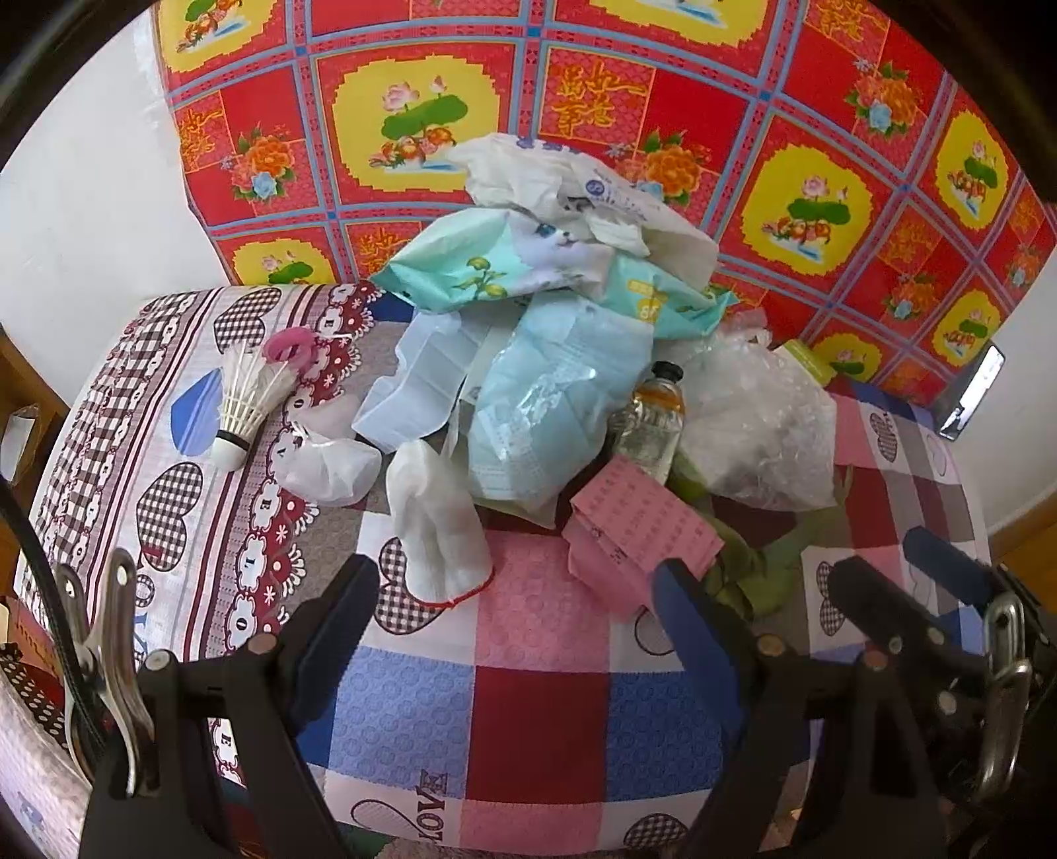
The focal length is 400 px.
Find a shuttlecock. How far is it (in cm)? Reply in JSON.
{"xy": [255, 383], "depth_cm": 25.1}
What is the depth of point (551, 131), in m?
0.199
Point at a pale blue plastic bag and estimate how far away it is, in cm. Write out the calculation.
Pixel: (574, 359)
Edge pixels: (497, 499), (600, 306)
Apparent size = √((600 - 497)² + (499 - 306)²) = 219 px
Real size ≈ 11.5 cm
Distance from the camera = focal length × real size / apparent size = 400 × 11.5 / 219 = 21.0 cm
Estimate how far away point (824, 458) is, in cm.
23.3
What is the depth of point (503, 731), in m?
0.200
